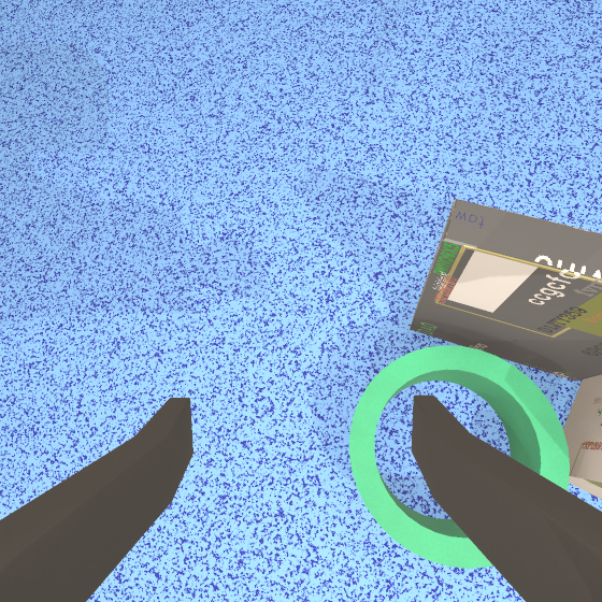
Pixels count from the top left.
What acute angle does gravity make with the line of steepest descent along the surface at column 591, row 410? 0 degrees
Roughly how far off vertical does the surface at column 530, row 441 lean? 0 degrees
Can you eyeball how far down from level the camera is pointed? 71 degrees
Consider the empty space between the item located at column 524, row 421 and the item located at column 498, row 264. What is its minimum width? 1.1 centimetres
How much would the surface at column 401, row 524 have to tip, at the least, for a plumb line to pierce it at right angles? 0 degrees
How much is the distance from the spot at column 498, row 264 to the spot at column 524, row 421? 10.7 centimetres
